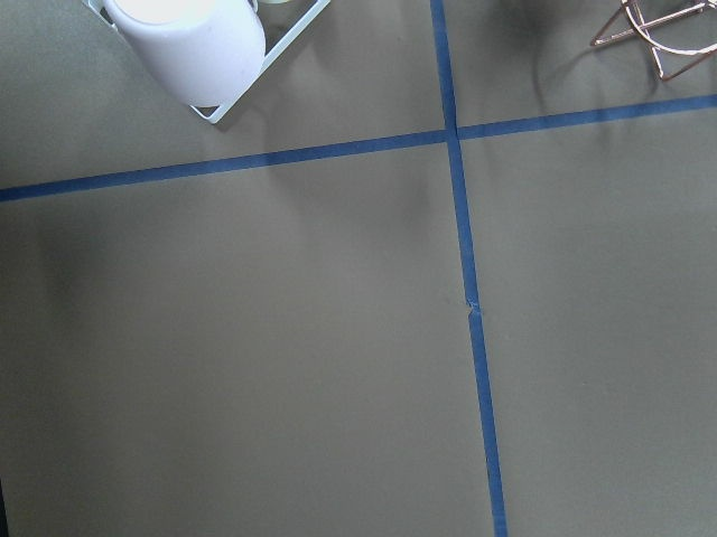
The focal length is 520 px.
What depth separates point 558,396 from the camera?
400mm

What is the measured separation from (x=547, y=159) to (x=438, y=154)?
0.271 feet

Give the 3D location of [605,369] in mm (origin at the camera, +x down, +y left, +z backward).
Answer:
(75, -189, -399)

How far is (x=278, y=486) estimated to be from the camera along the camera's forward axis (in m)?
0.409

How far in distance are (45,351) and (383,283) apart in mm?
274

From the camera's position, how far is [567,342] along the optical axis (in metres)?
0.399

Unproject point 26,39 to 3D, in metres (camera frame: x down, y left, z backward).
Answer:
(-0.184, 0.264, -0.410)

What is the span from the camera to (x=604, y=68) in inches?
15.56

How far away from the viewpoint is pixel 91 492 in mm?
414

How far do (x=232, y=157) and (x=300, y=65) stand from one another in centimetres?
8.9

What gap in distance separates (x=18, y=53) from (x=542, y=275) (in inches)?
17.62

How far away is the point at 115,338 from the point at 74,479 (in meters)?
0.119

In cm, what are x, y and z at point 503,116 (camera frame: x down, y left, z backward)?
(-11.8, -11.0, -39.8)

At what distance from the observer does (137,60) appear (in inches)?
16.05

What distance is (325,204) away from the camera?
404 millimetres

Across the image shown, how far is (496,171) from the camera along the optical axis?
0.399 meters

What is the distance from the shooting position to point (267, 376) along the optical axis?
0.408m

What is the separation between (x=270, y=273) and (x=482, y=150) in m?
0.189
